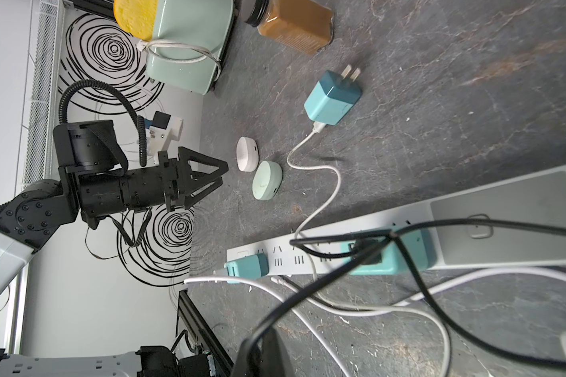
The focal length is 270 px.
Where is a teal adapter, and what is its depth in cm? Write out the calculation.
Pixel: (336, 94)
Endpoints: (317, 82), (352, 106)
Size in the image = √((352 − 317)² + (106 − 82)²) = 42 px
Actual size ≈ 4.7 cm
Distance = focal length × actual size ÷ size in the image = 270 × 4.7 ÷ 42 = 30.2 cm
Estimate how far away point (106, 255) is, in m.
0.725
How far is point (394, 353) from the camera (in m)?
0.211
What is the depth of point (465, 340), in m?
0.180
